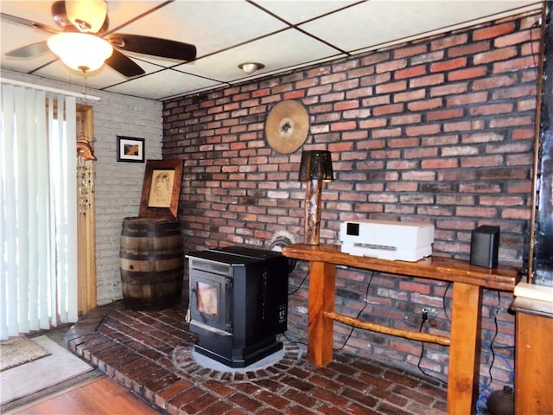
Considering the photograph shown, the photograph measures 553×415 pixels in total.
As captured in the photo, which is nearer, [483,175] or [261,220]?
[483,175]

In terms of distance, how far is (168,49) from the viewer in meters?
1.87

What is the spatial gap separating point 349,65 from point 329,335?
192 cm

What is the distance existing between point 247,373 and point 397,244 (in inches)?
50.1

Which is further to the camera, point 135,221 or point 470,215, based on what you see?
point 135,221

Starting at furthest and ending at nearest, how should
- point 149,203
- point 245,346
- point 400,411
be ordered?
point 149,203
point 245,346
point 400,411

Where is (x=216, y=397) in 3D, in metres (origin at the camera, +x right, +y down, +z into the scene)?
(-0.35, 1.09, 2.09)

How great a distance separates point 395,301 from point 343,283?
40cm

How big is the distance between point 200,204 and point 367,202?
71.3 inches

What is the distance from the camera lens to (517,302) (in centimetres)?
169

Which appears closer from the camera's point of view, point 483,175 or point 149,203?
point 483,175

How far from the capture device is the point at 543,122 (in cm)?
176

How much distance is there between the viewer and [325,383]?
7.39ft

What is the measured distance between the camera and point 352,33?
2.20m

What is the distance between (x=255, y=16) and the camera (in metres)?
1.99

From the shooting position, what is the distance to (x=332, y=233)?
2736 mm

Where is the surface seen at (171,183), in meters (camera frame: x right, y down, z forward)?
(-1.11, -0.25, 3.84)

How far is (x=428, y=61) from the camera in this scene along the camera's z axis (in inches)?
89.7

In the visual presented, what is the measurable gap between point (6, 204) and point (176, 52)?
2.08 meters

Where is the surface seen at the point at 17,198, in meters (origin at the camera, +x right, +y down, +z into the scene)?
(-2.09, -0.07, 2.94)

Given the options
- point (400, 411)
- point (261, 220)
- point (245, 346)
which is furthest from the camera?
point (261, 220)

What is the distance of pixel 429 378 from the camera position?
2303 mm

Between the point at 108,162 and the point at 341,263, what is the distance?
2631mm
